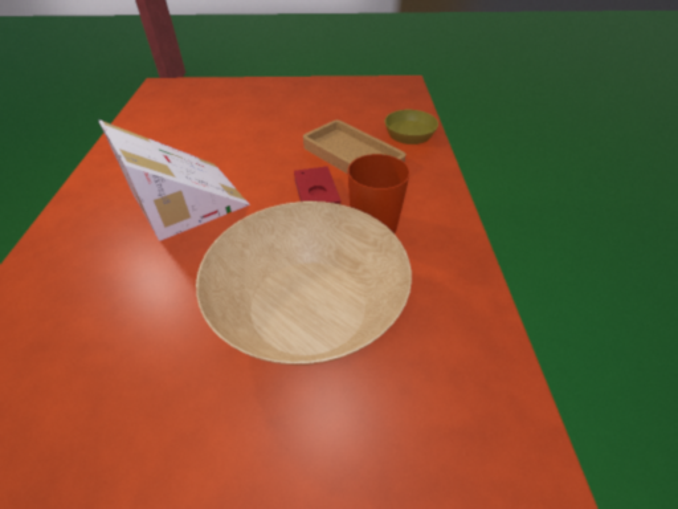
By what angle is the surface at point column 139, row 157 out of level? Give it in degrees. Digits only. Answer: 42
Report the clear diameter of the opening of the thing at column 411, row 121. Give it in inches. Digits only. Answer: 4.1
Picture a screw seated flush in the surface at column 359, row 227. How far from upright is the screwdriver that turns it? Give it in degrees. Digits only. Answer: 61
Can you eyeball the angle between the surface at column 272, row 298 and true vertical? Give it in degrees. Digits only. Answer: 90
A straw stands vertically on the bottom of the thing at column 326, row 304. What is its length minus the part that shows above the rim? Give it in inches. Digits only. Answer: 2.8
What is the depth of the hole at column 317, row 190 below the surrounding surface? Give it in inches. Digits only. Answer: 0.3
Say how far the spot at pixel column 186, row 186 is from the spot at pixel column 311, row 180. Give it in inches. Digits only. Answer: 7.9
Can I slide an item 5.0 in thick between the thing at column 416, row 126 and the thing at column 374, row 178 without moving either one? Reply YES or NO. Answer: YES.
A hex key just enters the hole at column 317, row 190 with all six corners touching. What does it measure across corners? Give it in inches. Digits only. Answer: 1.2
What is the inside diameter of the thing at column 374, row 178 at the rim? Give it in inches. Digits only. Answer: 3.3
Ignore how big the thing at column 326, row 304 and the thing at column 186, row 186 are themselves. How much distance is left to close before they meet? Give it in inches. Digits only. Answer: 4.5
